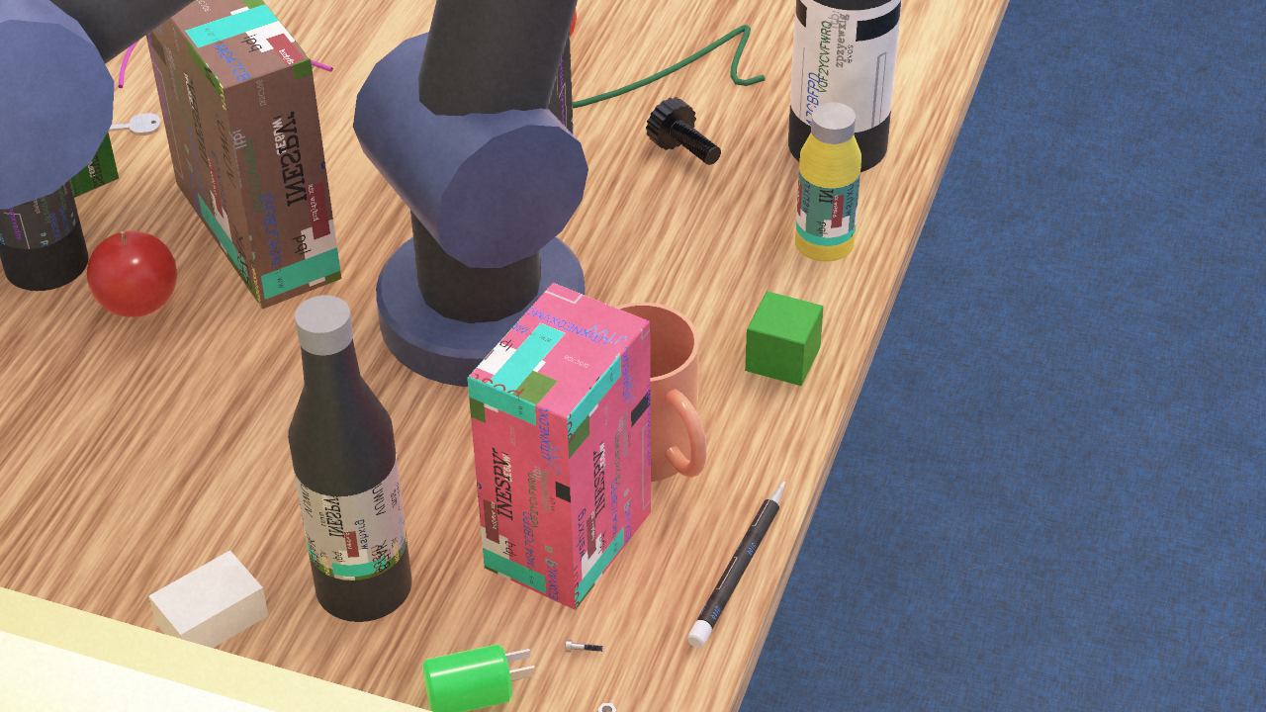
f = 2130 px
Q: distance between the key at pixel x=139, y=125 and the bolt at pixel x=679, y=130? A rough figure will do.
Answer: ~0.4 m
Depth-wise, which is further back, the key at pixel x=139, y=125 or the block at pixel x=783, y=338?
Answer: The key
How much distance separates the camera from the surface at x=1043, y=157? A rough figure will do.
Answer: ~2.9 m
Q: distance between the marker at pixel x=735, y=570 and the block at pixel x=783, y=338? A rough figure will do.
Answer: ~0.2 m
Tell me which of the surface at x=927, y=379 and the marker at pixel x=735, y=570 sits nearer to the lens.
Answer: The marker at pixel x=735, y=570
Estimate how far from the lens the bolt at pixel x=679, y=130 is. A rough figure will do.
Answer: ~1.6 m
what depth is the surface at x=892, y=488 at
A rough figure will do.
Answer: ~2.5 m
